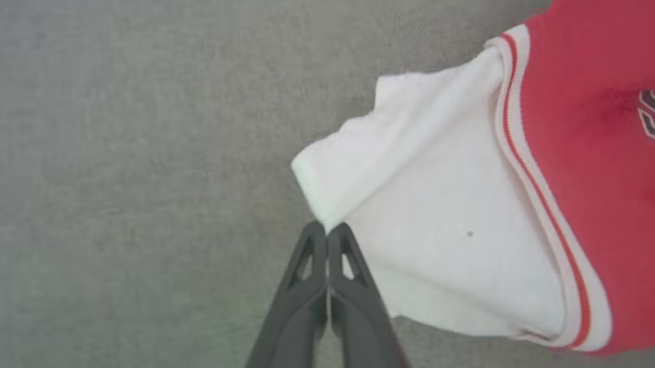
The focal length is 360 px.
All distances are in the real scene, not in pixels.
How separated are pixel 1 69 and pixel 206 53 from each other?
0.387ft

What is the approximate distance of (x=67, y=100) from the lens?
0.185m

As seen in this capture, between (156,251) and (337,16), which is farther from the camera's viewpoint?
(337,16)

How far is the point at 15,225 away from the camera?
16.2 cm

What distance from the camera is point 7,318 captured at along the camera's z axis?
0.148 m

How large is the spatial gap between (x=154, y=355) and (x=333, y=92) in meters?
0.140

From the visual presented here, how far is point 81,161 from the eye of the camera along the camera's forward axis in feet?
0.565

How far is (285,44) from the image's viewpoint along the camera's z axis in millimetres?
193

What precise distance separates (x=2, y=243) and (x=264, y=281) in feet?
0.392

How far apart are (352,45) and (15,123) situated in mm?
180

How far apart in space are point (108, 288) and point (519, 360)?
176mm

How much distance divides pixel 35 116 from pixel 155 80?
2.51 inches

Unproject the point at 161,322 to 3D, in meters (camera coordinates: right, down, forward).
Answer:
(-0.066, 0.055, 0.145)

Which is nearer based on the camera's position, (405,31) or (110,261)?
(110,261)

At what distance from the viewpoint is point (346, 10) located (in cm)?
20.0

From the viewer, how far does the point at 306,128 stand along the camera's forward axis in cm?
17.7

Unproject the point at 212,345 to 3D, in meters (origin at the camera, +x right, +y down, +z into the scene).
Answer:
(-0.046, 0.064, 0.145)

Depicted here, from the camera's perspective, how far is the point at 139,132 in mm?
177

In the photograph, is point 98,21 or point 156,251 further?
point 98,21

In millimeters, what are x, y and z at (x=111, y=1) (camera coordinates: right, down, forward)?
(-129, -109, 210)

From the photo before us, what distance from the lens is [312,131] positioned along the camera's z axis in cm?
17.7
